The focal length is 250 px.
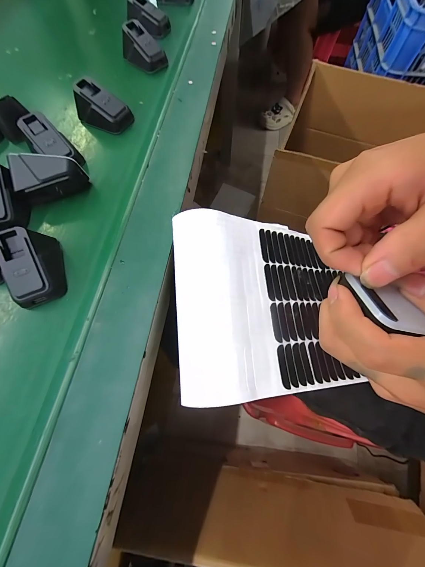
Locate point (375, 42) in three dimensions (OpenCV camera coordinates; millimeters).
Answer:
(457, -678, 648)

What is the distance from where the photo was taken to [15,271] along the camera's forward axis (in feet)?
0.721

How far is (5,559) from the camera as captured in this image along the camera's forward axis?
0.566 ft

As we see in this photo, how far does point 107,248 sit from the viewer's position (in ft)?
0.860

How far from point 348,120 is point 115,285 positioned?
30.18 inches

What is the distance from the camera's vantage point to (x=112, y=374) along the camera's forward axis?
0.686 ft

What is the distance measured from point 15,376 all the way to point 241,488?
0.510 meters

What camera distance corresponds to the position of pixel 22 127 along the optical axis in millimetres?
273

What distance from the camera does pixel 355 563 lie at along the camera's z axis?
16.07 inches

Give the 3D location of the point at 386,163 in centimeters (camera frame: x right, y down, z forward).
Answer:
(8.8, -6.1, 12.0)

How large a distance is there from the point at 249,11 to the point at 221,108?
1.850 feet

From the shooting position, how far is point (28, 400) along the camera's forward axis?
0.697 ft

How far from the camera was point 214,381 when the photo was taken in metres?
0.199

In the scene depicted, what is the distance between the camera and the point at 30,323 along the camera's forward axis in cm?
23.4

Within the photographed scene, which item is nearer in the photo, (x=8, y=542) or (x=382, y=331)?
(x=382, y=331)

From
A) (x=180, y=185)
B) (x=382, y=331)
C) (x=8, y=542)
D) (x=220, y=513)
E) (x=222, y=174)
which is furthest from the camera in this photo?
(x=222, y=174)

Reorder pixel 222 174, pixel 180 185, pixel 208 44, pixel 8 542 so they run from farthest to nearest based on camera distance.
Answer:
pixel 222 174 → pixel 208 44 → pixel 180 185 → pixel 8 542

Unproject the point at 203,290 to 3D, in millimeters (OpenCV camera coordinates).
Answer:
(-8, 5, 217)

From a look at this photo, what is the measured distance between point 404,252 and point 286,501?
0.581 meters

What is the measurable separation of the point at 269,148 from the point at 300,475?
4.413ft

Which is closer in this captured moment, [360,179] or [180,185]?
[360,179]

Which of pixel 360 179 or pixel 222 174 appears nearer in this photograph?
pixel 360 179

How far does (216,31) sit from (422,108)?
0.558 metres
